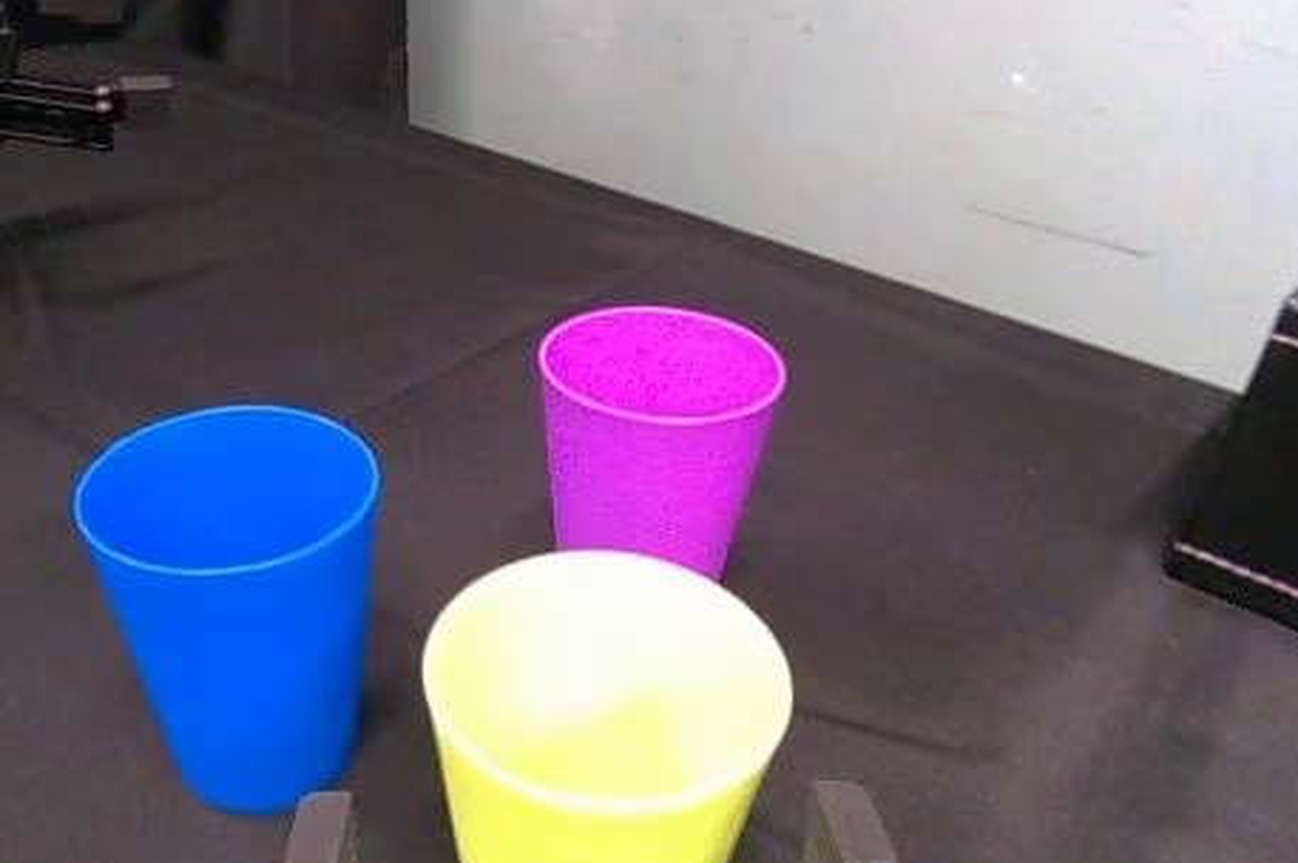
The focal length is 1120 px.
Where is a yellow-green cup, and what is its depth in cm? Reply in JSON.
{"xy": [603, 691], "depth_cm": 22.9}
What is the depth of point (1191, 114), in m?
0.640
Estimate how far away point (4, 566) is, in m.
0.343
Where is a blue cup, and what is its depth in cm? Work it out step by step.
Position in the image: (225, 520)
Edges: (195, 413), (340, 773)
Size in pixels = sqrt((340 - 195)^2 + (773 - 413)^2) = 388 px
True size ≈ 9.4 cm
Depth = focal length * true size / size in pixels = 1120 * 9.4 / 388 = 27.1 cm
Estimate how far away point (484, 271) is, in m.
0.534
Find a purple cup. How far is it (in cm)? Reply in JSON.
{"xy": [660, 396], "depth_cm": 33.3}
